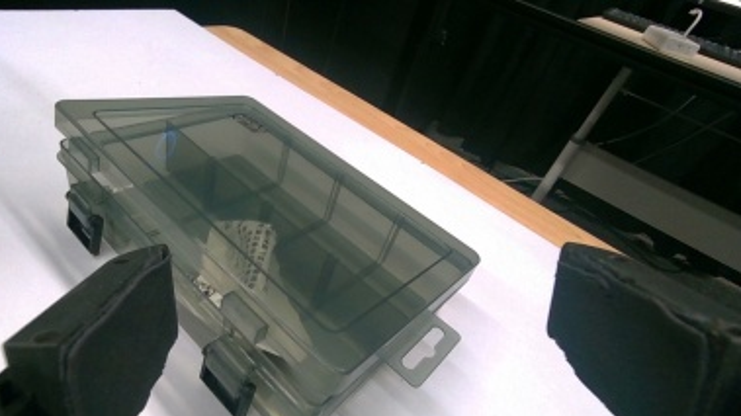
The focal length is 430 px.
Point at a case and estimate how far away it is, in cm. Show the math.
Location: (319, 272)
Edges: (58, 130), (422, 380)
Span in the image = √((422 − 58)² + (380 − 130)²) = 442 px
Real span ≈ 21.2 cm
Depth = focal length × real span ÷ span in the image = 430 × 21.2 ÷ 442 = 20.6 cm
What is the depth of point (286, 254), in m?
0.233
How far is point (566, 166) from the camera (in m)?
1.497
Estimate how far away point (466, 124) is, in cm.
203.5
